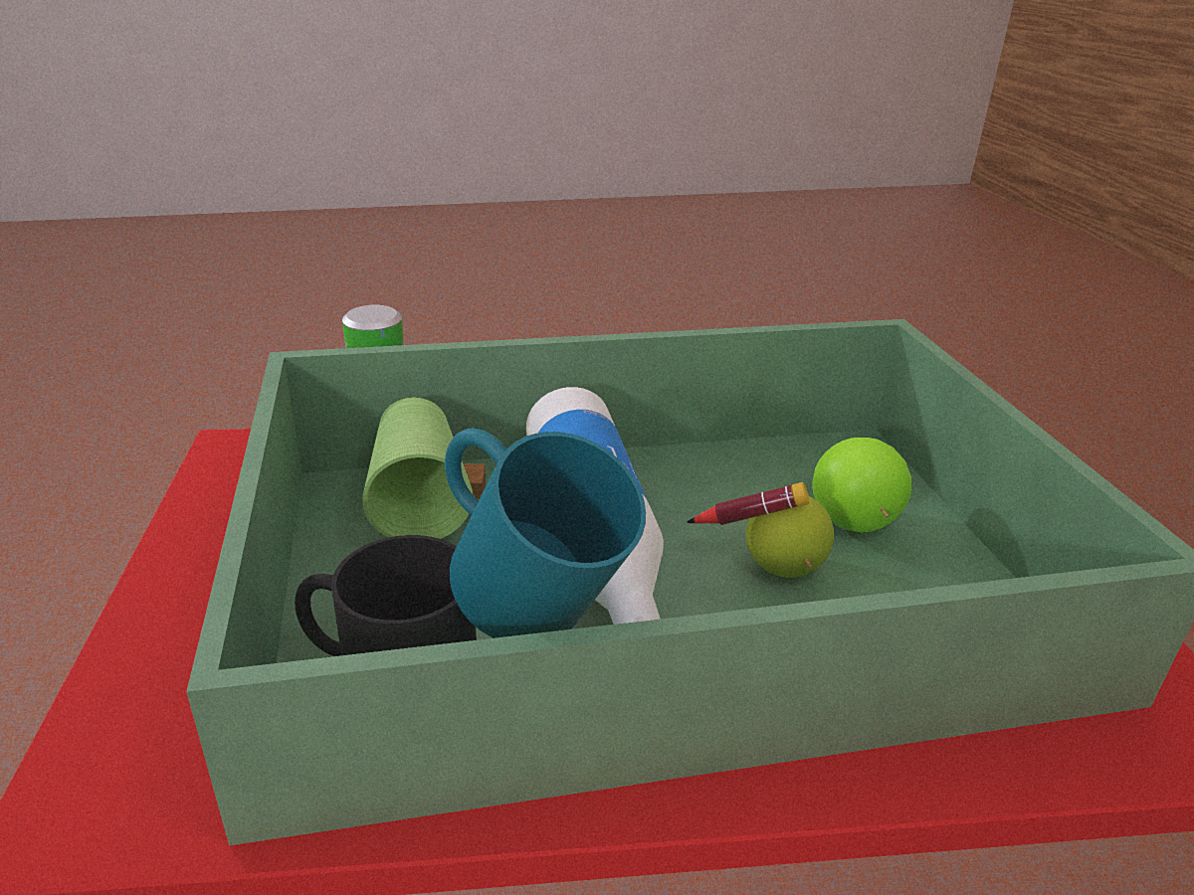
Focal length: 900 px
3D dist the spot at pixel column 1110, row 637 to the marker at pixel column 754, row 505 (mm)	247
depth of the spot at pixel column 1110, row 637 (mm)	572
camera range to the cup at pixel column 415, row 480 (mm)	777
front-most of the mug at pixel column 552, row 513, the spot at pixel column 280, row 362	mug at pixel column 552, row 513
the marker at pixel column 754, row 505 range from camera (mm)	685
